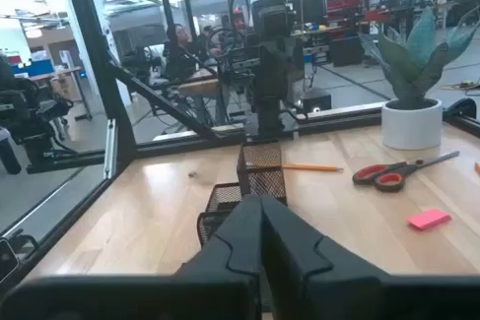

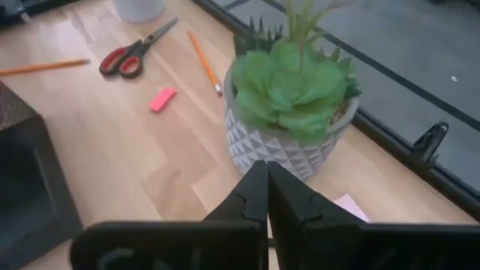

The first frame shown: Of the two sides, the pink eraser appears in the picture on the right.
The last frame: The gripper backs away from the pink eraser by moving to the right.
